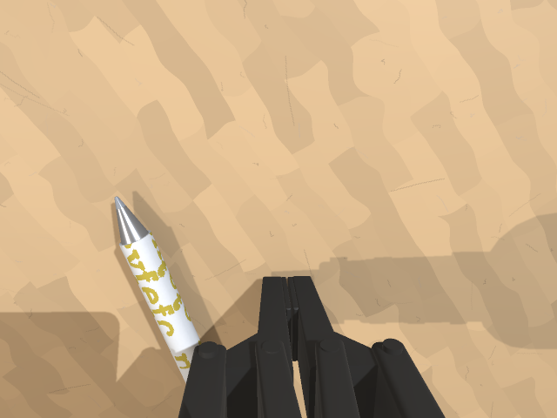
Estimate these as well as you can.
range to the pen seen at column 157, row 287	130 mm
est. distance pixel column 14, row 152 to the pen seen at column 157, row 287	63 mm
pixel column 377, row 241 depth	138 mm
